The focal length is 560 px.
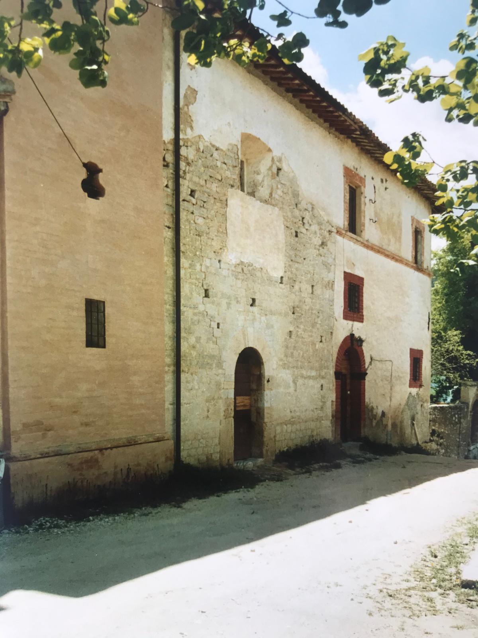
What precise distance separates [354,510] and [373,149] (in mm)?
10803

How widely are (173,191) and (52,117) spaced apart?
238cm

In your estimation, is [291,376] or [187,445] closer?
[187,445]

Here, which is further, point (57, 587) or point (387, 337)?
point (387, 337)

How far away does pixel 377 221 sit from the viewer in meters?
16.2

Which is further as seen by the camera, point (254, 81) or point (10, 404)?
point (254, 81)

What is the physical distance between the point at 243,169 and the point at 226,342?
3805mm

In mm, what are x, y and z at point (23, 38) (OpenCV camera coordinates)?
(-1366, -1775, 3559)

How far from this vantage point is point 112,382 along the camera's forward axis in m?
7.80

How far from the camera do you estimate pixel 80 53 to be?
347cm

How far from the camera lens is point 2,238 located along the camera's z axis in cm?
663

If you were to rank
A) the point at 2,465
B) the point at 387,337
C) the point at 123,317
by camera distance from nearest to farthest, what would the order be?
1. the point at 2,465
2. the point at 123,317
3. the point at 387,337

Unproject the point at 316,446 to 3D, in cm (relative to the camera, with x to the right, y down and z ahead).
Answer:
(174, 285, 1255)

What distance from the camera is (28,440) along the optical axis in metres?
6.66

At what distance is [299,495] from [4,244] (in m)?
5.54

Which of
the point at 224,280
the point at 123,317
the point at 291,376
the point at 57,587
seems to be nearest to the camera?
the point at 57,587

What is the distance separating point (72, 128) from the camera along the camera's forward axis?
7496 millimetres

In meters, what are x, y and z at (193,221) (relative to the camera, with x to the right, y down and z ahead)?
(-0.78, -1.65, 9.55)

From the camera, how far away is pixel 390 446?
15633mm

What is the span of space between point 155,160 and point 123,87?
3.69 ft

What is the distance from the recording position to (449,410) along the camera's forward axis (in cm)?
2134

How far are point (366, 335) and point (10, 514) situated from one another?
36.1 ft

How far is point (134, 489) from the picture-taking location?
25.5ft
